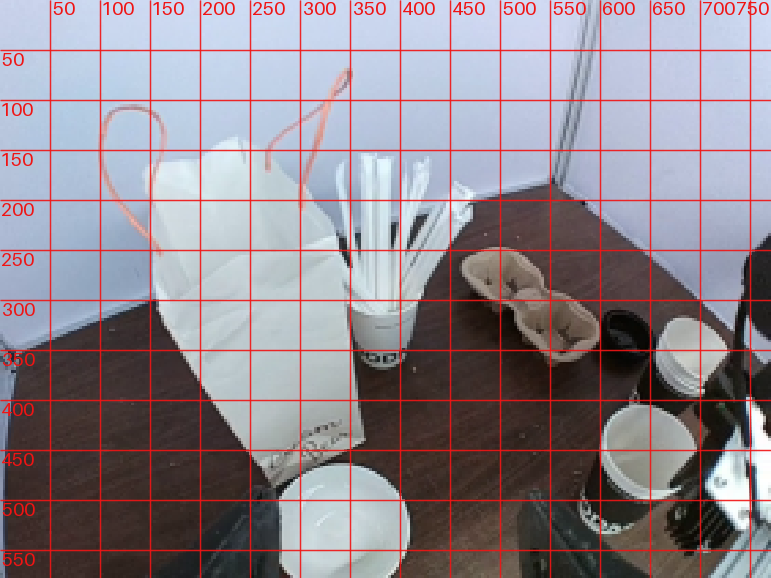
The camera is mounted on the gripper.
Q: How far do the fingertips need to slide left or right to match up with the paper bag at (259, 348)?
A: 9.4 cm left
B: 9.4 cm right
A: A
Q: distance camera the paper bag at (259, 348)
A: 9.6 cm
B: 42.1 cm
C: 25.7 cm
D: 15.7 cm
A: C
